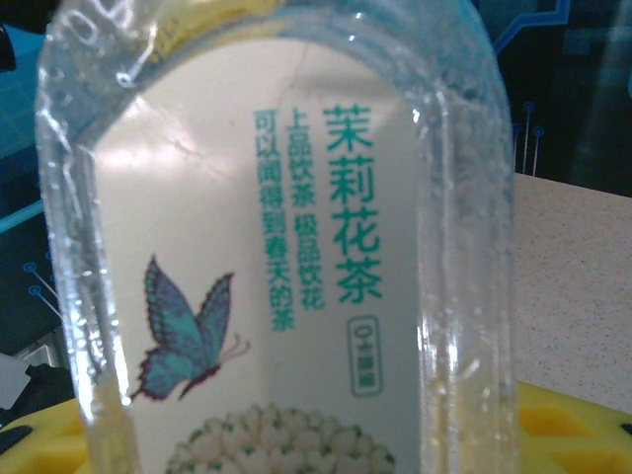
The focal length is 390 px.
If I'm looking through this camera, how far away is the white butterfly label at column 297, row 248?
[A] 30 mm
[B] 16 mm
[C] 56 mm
[C] 56 mm

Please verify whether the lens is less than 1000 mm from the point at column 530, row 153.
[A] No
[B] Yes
[B] Yes

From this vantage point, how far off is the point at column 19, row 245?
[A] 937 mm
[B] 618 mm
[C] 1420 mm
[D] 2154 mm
[B] 618 mm

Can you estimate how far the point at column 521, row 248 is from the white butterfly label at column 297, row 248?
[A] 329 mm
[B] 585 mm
[B] 585 mm

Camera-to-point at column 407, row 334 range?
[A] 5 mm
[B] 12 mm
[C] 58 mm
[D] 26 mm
[C] 58 mm

